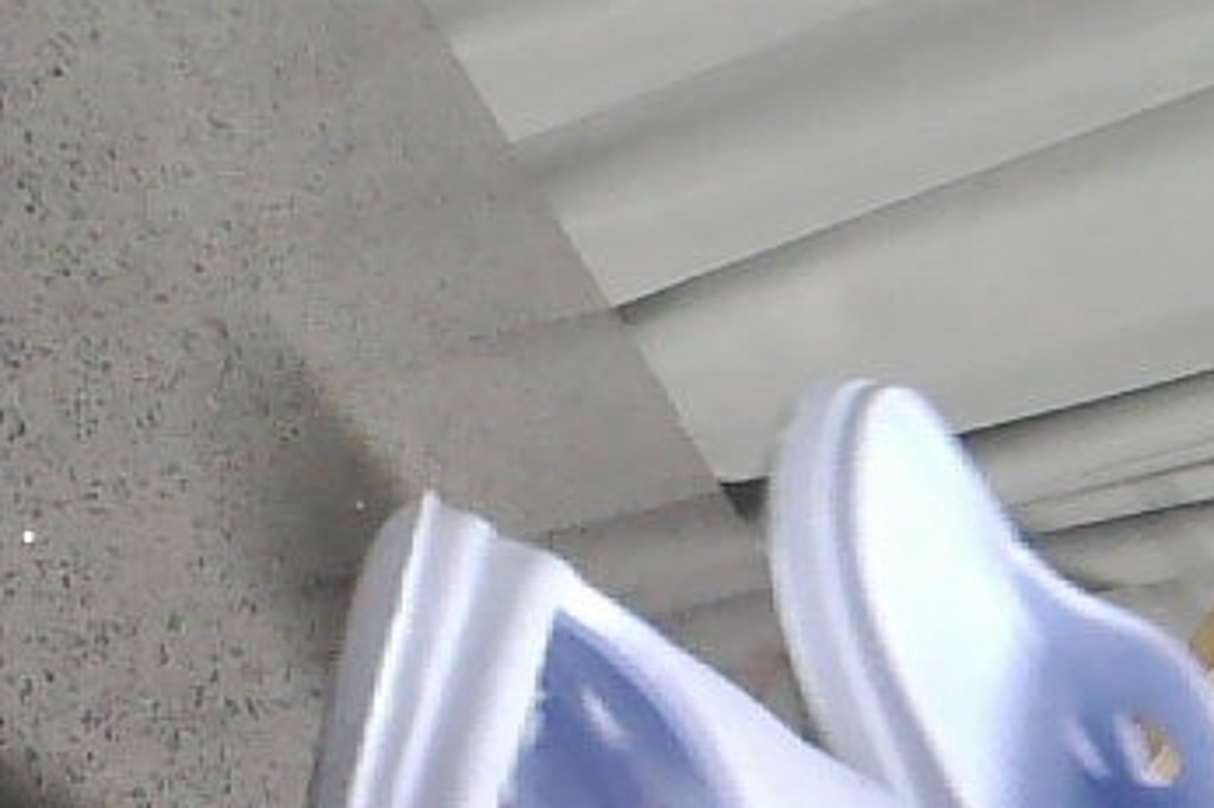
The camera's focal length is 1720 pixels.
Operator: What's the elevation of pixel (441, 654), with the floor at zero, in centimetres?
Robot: 15cm.
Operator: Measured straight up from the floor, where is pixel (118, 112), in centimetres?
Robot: 0cm.
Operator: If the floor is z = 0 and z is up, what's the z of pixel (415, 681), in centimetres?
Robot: 15cm.
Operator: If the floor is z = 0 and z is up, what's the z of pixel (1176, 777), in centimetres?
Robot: 19cm.
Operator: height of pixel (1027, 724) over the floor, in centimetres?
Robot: 17cm.
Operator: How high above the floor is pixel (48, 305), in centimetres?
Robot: 0cm.
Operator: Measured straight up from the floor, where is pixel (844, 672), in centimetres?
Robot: 14cm.
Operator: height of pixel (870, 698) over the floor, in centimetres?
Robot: 14cm.
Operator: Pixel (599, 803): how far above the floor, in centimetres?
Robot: 15cm.
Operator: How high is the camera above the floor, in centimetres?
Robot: 20cm.
